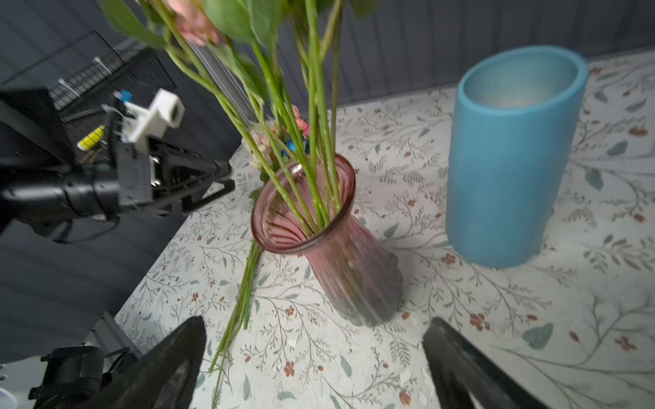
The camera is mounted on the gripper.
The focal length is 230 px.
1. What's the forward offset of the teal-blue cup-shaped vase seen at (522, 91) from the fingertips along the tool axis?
14.9 centimeters
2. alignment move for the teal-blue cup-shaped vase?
right by 17.1 centimeters, then up by 7.8 centimeters
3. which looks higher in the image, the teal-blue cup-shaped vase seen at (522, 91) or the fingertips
the teal-blue cup-shaped vase seen at (522, 91)
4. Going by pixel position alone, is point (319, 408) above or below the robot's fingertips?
below
